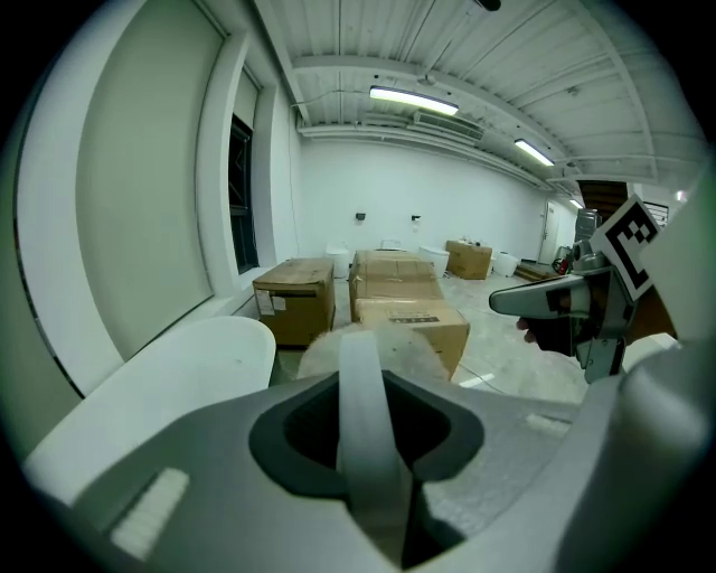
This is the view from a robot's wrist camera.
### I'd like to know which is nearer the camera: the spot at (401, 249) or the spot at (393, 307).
the spot at (393, 307)

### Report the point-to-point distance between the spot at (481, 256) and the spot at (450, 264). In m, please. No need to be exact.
approx. 0.6 metres

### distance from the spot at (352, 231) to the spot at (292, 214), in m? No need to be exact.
approx. 1.1 metres

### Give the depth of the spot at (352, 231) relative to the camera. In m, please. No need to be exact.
approx. 2.8 metres

